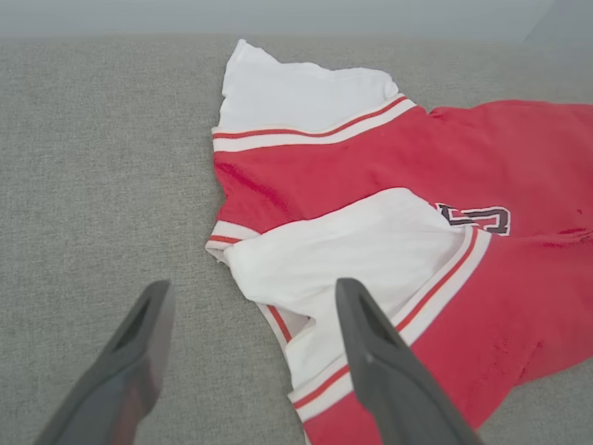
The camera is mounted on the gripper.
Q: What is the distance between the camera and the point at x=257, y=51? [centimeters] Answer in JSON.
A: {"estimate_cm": 34.4}
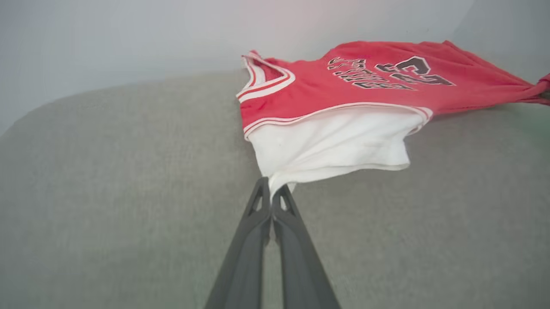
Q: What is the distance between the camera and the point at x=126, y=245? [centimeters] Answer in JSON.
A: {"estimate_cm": 18.5}
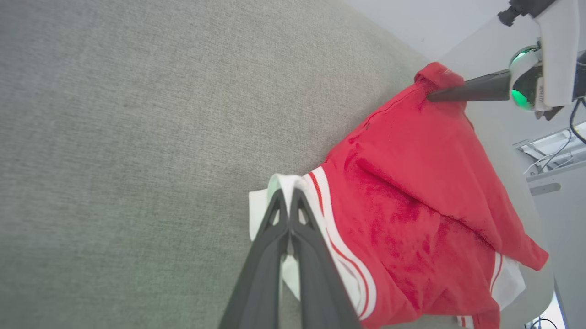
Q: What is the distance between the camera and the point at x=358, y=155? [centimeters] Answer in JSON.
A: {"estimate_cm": 20.1}
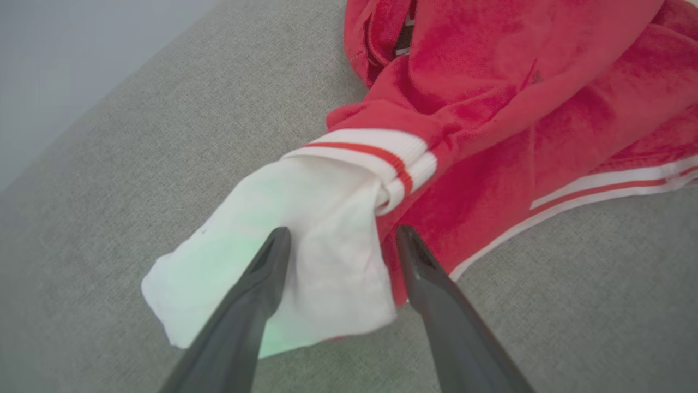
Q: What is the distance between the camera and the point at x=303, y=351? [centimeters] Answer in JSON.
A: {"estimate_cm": 13.6}
